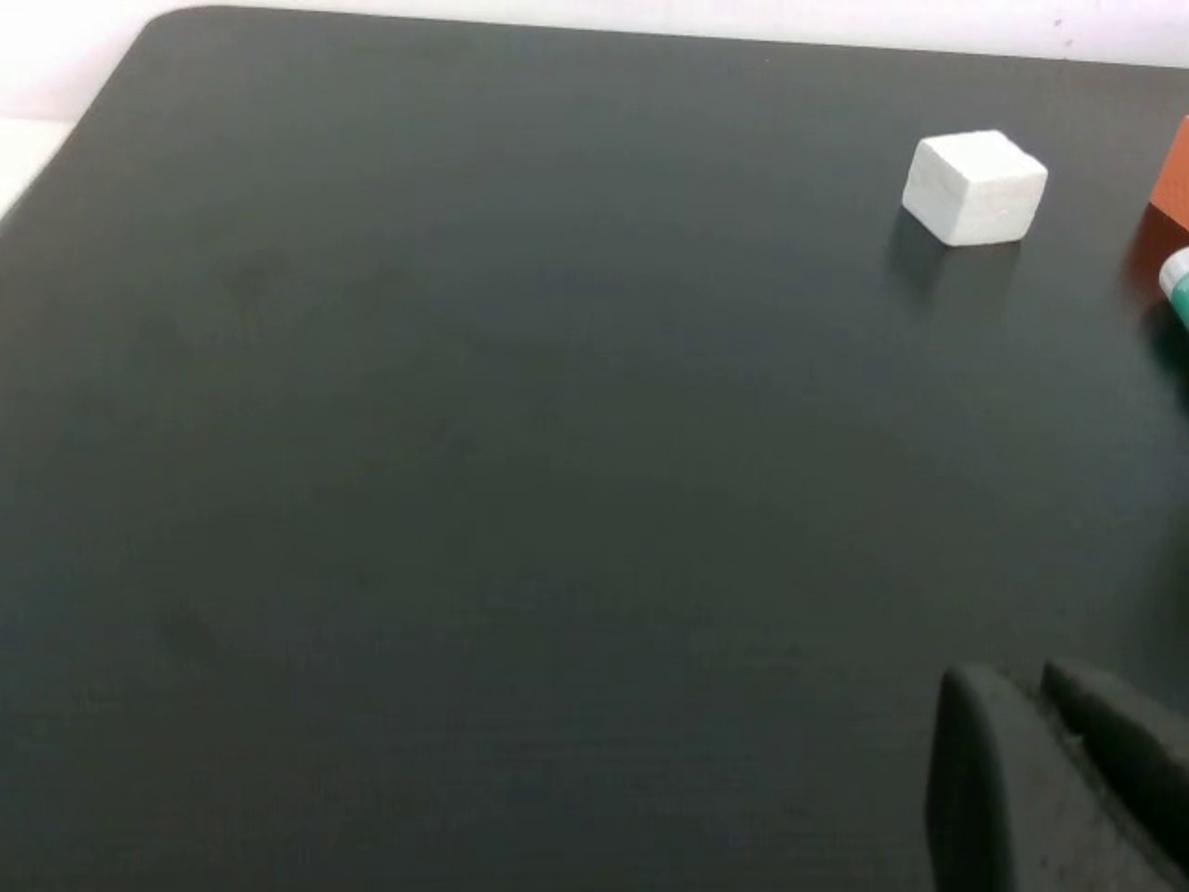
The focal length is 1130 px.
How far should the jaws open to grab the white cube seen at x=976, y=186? 4.9 centimeters.
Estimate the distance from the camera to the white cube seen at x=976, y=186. 39.8 centimeters.
